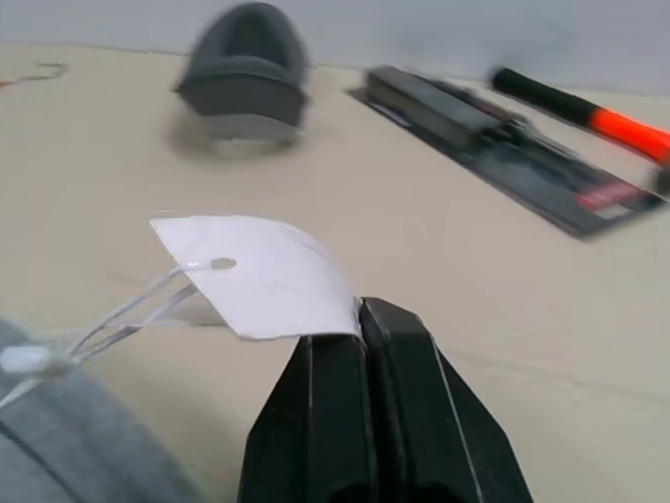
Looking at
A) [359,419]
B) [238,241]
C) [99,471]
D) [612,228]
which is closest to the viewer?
[359,419]

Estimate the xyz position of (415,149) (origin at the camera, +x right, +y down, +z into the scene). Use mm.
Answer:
(71, -91, 478)

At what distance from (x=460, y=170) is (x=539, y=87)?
15.9 centimetres

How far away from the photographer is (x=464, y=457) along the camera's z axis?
61mm

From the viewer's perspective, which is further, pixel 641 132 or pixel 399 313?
pixel 641 132

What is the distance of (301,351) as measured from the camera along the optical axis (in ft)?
0.24

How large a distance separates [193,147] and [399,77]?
0.719 feet

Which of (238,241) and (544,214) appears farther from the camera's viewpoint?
(544,214)

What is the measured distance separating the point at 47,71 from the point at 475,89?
0.52m

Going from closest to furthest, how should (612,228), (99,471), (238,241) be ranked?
(238,241) < (99,471) < (612,228)

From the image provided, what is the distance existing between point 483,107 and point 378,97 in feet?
0.35

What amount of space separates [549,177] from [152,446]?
14.32 inches

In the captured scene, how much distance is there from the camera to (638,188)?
16.54 inches

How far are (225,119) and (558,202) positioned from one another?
0.890 feet

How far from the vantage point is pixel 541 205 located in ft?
1.31

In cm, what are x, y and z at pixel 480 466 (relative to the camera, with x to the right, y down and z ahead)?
(1.7, 2.5, 6.0)

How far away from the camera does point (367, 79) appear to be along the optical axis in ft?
1.82

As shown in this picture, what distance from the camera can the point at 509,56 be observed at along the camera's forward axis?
57.4cm

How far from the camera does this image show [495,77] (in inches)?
22.44

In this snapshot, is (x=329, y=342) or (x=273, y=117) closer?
(x=329, y=342)

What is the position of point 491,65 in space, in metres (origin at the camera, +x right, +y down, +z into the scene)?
(0.169, -0.201, 0.584)

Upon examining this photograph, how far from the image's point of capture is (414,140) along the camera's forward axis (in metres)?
0.49

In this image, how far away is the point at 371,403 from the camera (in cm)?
6.8
